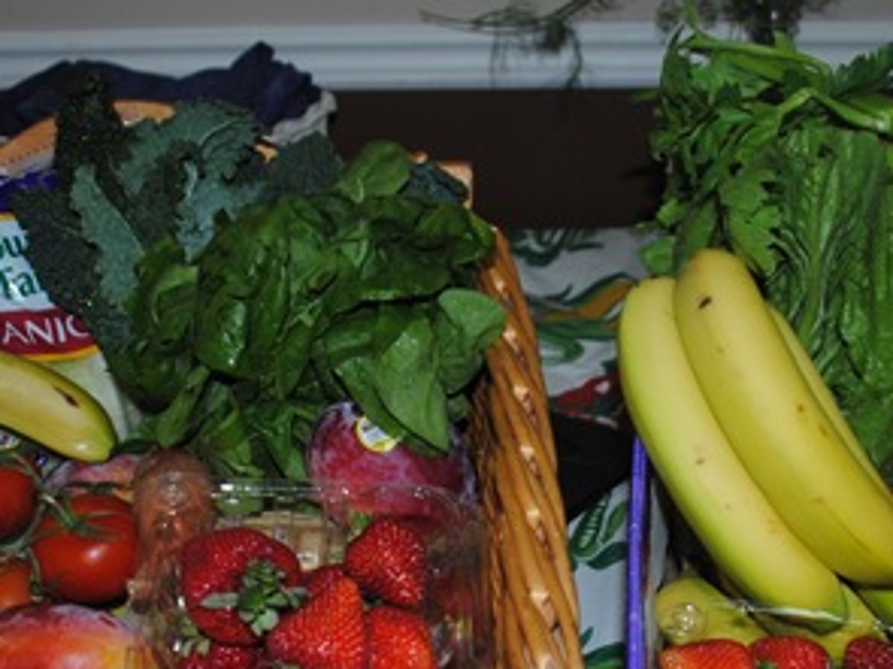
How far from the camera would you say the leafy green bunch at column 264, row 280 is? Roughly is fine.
Roughly 86 cm from the viewpoint.
